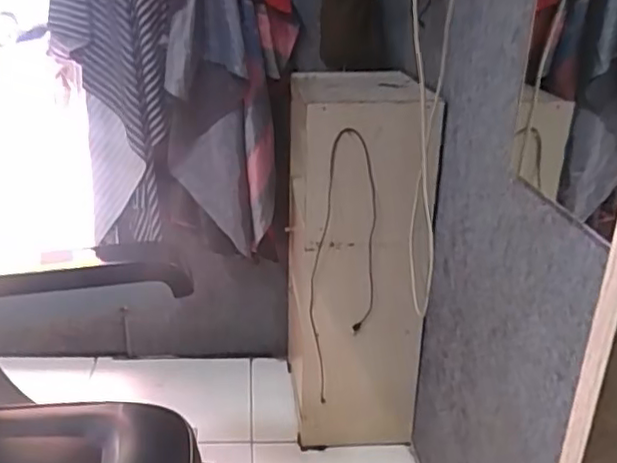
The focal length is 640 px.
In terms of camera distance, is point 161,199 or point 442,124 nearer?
point 442,124

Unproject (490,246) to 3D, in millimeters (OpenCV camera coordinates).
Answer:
(315, 26, 1142)

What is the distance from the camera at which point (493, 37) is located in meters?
1.18

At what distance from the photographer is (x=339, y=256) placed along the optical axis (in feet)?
4.95

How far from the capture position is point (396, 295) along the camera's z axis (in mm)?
1524

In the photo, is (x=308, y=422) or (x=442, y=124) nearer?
(x=442, y=124)

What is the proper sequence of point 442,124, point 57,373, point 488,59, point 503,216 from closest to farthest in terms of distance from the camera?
point 503,216
point 488,59
point 442,124
point 57,373

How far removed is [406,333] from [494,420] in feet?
1.35

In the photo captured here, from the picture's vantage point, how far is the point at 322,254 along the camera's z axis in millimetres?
1508

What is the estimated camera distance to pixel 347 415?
5.378 feet

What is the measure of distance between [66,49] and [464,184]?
3.073ft

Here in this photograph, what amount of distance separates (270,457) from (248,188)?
71.2 cm

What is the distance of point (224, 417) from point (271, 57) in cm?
99.0

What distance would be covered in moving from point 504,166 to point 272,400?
1100 millimetres

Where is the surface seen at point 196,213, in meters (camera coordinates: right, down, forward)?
(-0.297, -0.047, 1.676)

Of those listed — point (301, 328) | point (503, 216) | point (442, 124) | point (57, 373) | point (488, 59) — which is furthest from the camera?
point (57, 373)

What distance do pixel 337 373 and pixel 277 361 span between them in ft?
1.60

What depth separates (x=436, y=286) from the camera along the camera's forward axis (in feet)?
4.81

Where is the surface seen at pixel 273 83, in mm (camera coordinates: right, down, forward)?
(-92, -385, 1665)

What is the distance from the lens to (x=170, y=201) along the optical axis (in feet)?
5.42

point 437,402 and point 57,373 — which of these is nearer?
point 437,402

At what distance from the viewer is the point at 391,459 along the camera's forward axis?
1.71 meters

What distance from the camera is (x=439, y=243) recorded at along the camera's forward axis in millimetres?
1437
